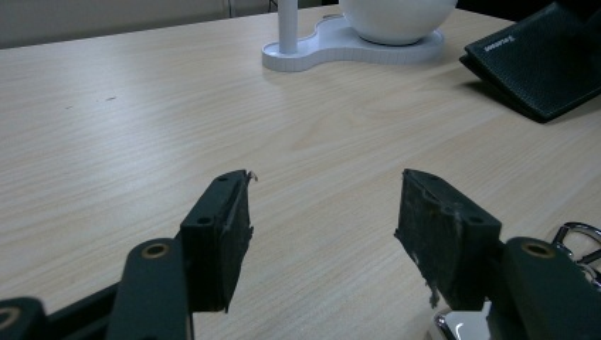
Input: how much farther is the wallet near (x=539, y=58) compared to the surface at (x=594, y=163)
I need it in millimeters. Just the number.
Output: 64
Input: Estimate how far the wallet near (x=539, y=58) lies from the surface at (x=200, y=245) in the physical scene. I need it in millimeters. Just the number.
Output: 344
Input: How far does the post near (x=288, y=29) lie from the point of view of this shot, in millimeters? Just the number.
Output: 321
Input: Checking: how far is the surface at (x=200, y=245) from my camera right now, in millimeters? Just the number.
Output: 70
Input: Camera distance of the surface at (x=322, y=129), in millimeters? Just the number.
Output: 242
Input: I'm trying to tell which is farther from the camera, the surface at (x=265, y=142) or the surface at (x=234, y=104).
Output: surface at (x=234, y=104)
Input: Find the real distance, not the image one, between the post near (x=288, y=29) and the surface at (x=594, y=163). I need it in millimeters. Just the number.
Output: 284
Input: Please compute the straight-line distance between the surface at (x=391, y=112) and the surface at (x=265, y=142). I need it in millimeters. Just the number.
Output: 116
